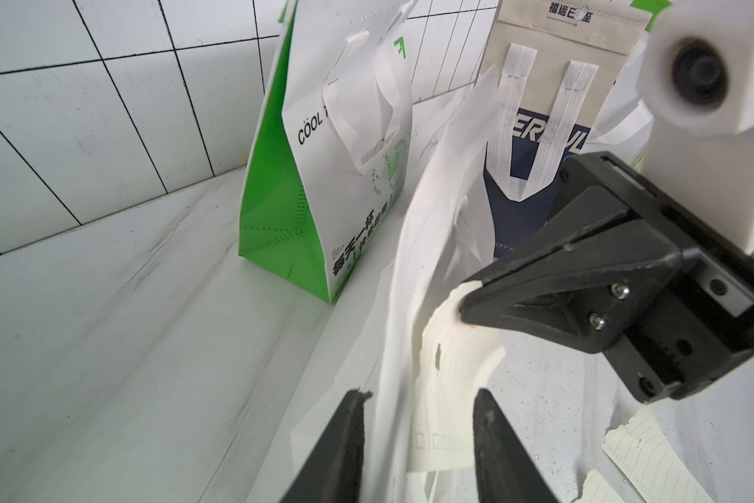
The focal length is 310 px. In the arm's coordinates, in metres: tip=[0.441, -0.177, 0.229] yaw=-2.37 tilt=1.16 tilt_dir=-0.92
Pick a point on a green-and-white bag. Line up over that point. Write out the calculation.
Green-and-white bag: pixel (330, 148)
Where the gripper would land: (406, 408)
Error right in the picture ≈ -0.047 m
Error up in the picture ≈ 0.164 m
Picture right, in the arm's axes = (cos(yaw), sin(yaw)) = (cos(-2.37), sin(-2.37)) = (-0.717, -0.697)
Picture up, in the arm's axes = (-sin(yaw), cos(yaw)) = (0.697, -0.717)
Move = error right · picture right + error up · picture up = -0.047 · (-0.717, -0.697) + 0.164 · (0.697, -0.717) = (0.148, -0.085) m
Target = tip + move = (0.441, -0.177) + (0.148, -0.085) = (0.589, -0.262) m
Distance to move = √(0.148² + (-0.085)²) = 0.171 m
Lined up before moving (within 0.02 m)? 0.171 ≥ 0.02, so no
